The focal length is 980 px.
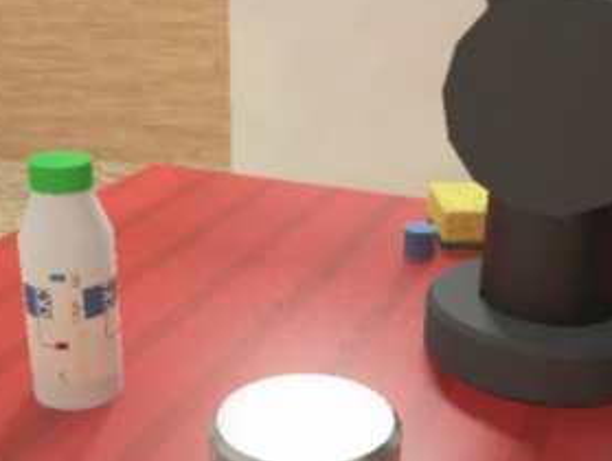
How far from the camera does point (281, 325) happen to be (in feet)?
1.961

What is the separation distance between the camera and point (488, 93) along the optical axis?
1.572ft

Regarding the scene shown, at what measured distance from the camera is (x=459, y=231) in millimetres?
721

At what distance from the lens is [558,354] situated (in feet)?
1.616

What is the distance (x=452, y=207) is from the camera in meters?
0.722

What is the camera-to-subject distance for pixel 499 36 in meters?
0.469

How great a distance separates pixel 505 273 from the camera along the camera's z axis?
526 mm

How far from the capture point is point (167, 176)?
0.894m
